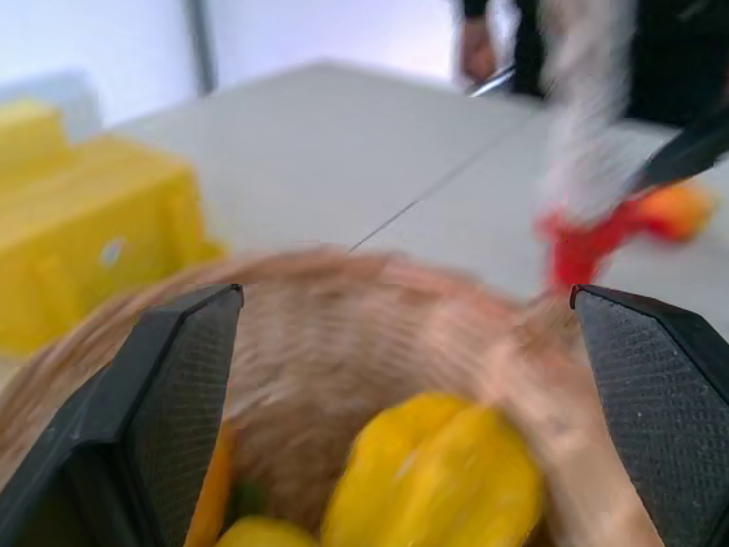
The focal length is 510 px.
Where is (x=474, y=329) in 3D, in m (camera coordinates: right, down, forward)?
(0.042, 0.022, 0.196)

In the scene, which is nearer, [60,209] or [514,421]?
[514,421]

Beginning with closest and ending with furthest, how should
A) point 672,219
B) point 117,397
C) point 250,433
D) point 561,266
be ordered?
point 117,397, point 561,266, point 250,433, point 672,219

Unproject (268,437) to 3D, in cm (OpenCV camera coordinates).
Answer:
(-4.5, 7.7, 24.0)

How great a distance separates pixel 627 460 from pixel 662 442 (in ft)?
0.04

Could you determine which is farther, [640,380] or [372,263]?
[372,263]

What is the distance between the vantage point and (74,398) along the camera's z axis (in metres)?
0.06

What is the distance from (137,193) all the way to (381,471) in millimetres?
226

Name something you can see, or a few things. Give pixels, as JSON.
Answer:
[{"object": "dark-clothed person", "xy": [671, 17]}]

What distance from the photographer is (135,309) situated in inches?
7.02

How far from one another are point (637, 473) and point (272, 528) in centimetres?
12.3

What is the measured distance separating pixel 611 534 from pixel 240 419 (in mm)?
159

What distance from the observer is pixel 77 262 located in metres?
0.29

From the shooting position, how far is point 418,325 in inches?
8.37

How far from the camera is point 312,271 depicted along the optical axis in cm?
20.6

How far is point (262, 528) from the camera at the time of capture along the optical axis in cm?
16.6

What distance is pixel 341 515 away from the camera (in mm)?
174

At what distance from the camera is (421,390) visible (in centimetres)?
22.2
